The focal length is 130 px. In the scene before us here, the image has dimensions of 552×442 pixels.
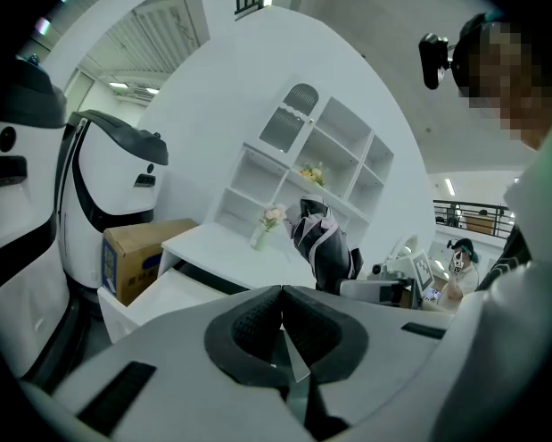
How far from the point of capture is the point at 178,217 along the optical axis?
963 mm

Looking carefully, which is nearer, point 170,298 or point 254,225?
point 170,298

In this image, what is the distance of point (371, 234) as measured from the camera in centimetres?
122.6

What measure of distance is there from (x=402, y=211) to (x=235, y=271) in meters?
1.861

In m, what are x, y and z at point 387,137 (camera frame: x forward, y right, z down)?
(1.080, 1.226, -0.934)

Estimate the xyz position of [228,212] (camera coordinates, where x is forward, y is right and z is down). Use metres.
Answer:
(0.999, -0.361, -0.061)

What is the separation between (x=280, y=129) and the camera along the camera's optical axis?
0.717m

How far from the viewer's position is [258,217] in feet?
3.396

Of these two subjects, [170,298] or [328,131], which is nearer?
[170,298]

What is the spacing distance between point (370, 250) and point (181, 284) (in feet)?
5.297

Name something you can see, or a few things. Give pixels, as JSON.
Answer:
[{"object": "umbrella", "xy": [319, 244]}]

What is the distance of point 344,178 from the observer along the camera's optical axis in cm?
92.2

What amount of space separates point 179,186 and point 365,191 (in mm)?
1569

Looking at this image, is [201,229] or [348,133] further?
[348,133]

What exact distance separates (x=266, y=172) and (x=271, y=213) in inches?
17.17

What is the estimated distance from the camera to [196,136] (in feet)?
2.904

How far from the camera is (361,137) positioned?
90.2 centimetres

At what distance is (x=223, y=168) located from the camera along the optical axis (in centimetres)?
95.8
